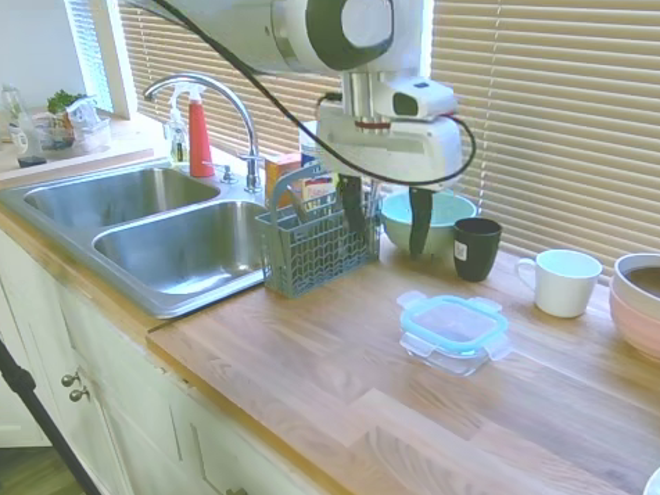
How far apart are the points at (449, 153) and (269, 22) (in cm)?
21.9
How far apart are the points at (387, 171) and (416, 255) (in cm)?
11.0
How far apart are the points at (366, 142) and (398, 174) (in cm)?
5.8
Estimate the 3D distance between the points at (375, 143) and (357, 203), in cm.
9.0
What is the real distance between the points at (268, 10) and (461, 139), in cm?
23.3
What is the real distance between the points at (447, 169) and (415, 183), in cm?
5.0
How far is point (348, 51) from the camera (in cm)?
49.1
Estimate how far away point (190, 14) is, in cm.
49.1
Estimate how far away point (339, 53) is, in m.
0.490
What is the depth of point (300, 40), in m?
0.490
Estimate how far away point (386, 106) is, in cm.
57.5
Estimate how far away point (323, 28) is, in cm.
47.3
